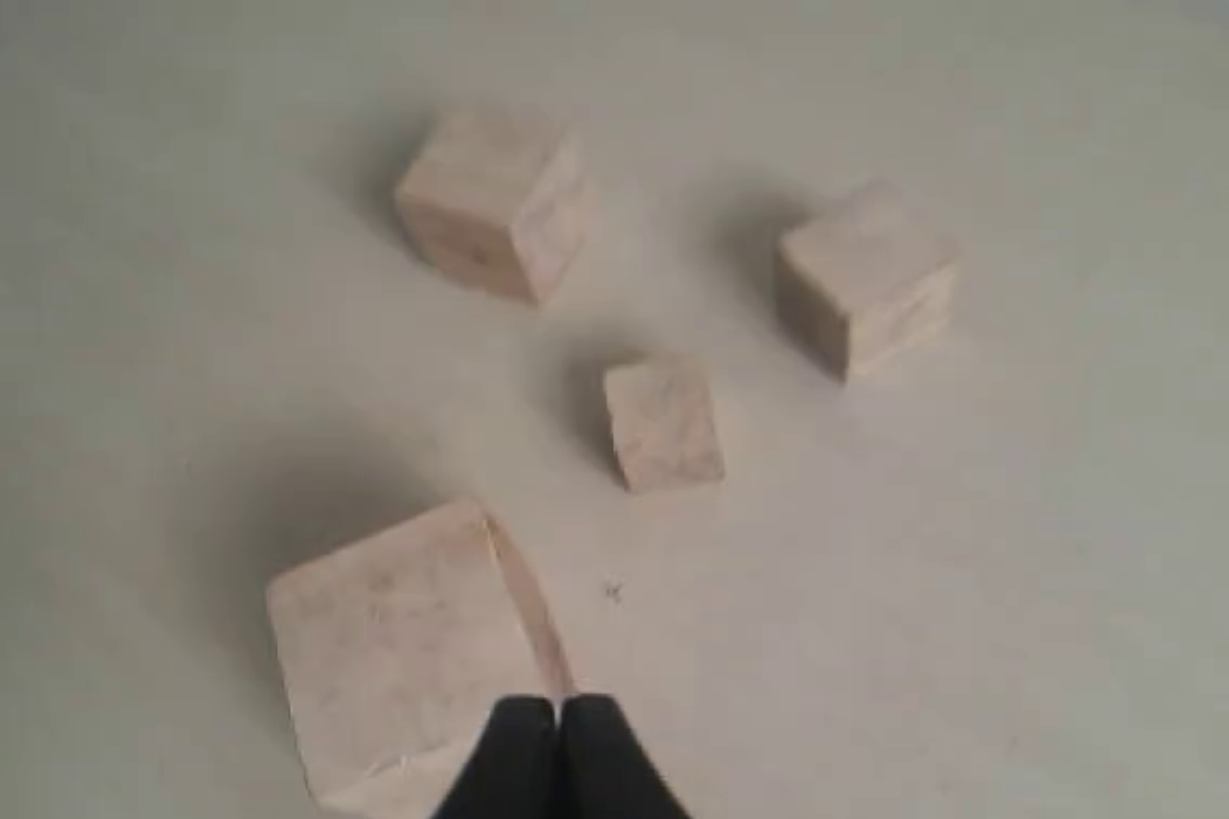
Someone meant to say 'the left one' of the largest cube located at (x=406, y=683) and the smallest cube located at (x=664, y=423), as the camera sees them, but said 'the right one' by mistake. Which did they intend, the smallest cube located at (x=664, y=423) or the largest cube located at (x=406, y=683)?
The largest cube.
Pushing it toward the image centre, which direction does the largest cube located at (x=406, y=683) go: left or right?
Right.
